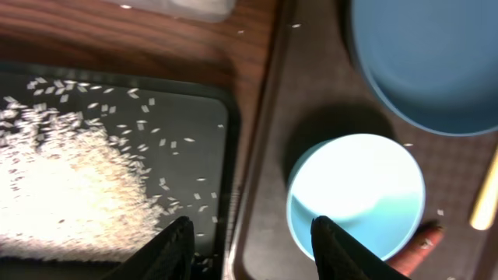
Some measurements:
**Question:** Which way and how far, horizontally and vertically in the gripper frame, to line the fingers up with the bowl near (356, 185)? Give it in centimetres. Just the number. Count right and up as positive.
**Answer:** [10.8, -8.2]

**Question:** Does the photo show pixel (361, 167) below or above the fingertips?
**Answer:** above

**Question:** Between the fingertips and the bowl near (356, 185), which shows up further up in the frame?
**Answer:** the bowl near (356, 185)

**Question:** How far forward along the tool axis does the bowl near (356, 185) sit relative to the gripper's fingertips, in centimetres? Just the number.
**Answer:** 14.0

